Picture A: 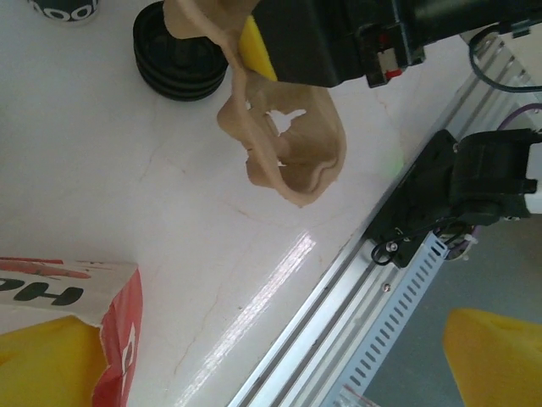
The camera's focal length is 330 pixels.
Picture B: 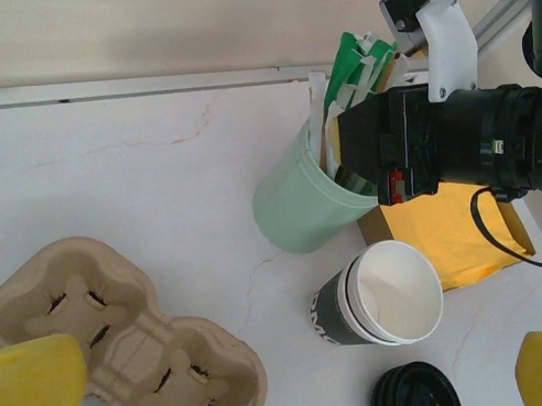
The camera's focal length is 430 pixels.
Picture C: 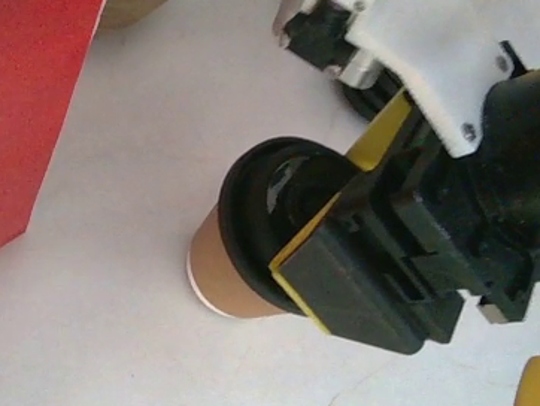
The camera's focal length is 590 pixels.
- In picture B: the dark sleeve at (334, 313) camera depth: 39.9 centimetres
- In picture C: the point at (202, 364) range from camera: 34.0 centimetres
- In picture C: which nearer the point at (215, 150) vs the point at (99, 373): The point at (99, 373)
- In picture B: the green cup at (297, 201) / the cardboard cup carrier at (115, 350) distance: 19.6 centimetres
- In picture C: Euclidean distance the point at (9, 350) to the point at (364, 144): 20.8 centimetres
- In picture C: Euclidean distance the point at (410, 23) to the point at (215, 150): 22.1 centimetres
